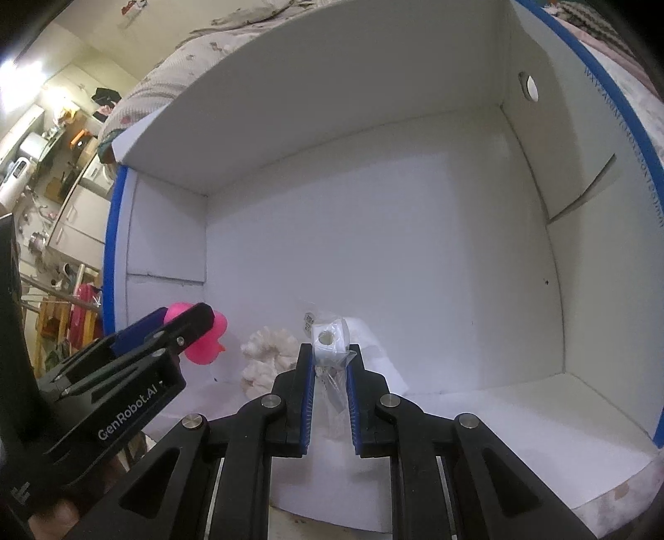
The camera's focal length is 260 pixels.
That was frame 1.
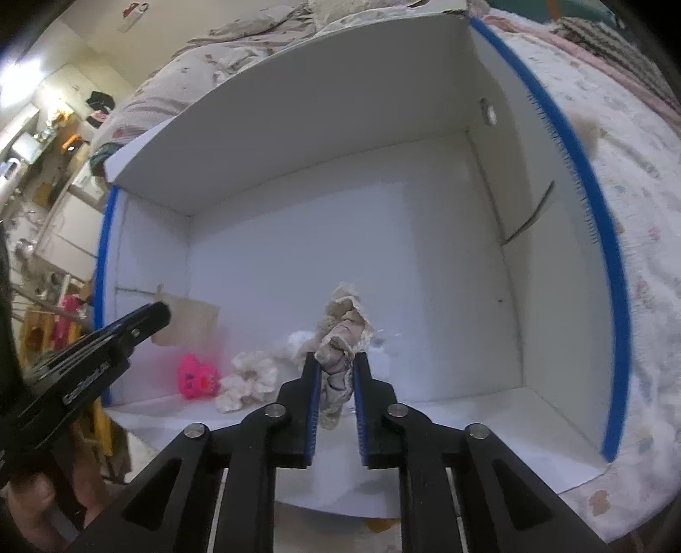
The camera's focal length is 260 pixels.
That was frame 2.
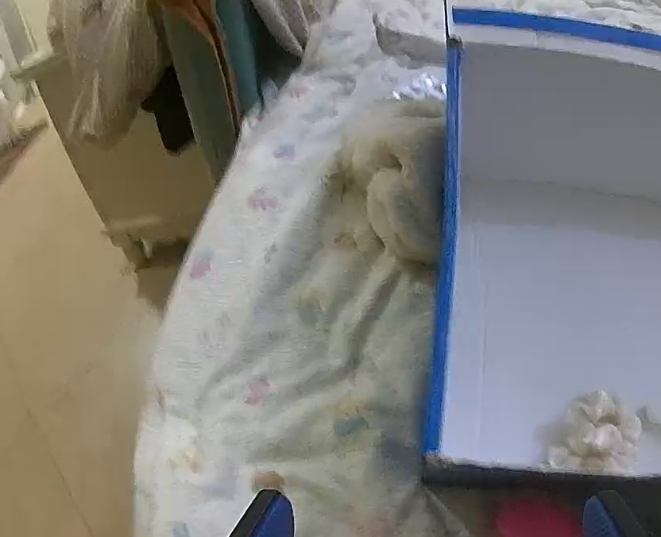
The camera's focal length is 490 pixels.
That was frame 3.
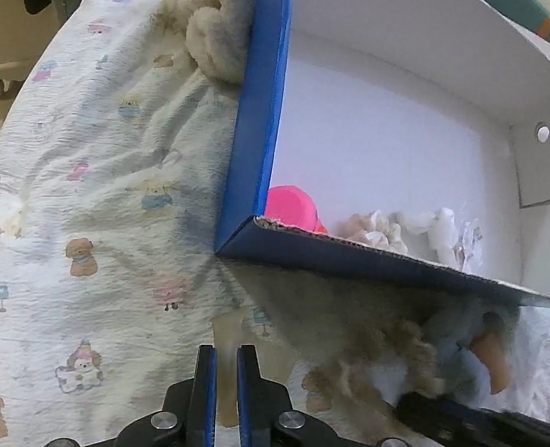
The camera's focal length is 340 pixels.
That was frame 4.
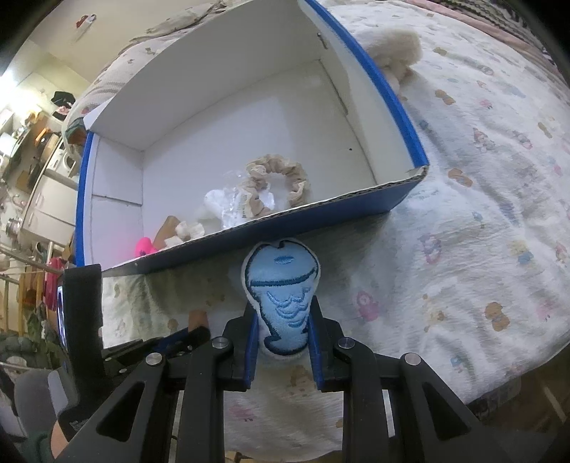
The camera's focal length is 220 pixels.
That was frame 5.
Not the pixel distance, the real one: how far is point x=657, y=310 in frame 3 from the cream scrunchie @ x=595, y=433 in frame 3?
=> About 0.112 m.
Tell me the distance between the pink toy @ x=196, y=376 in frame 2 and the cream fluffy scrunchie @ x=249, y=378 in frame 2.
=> About 0.061 m.
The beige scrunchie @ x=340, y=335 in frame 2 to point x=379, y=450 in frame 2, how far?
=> About 0.066 m.
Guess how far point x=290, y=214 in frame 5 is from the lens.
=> About 0.093 m.
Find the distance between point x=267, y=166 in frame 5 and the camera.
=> About 0.195 m.
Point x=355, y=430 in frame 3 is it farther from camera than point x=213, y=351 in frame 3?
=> Nope.
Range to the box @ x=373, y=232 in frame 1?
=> About 0.181 m.
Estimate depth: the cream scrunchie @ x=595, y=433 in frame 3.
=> About 0.221 m.
